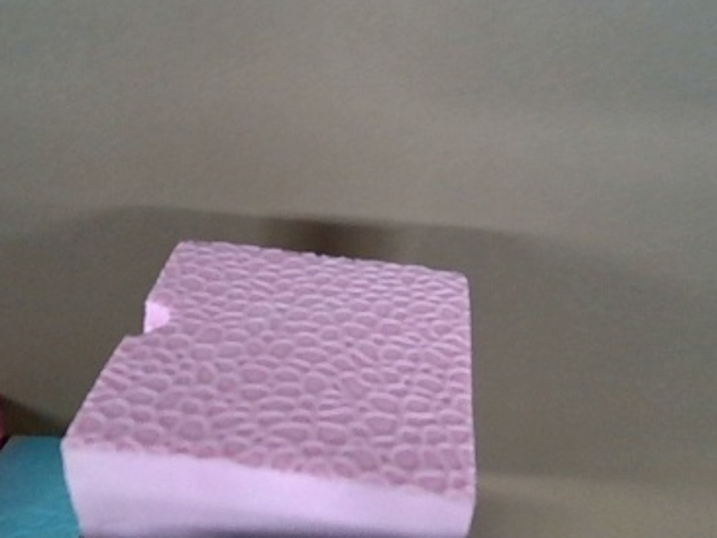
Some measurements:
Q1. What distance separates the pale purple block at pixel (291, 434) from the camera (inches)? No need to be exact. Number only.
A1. 4

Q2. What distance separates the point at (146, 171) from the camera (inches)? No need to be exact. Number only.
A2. 7

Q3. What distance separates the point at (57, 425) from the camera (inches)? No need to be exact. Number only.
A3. 9

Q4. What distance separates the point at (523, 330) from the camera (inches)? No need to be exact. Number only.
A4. 8

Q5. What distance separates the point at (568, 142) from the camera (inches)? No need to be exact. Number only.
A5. 7

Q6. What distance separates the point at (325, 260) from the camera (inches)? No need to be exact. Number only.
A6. 6

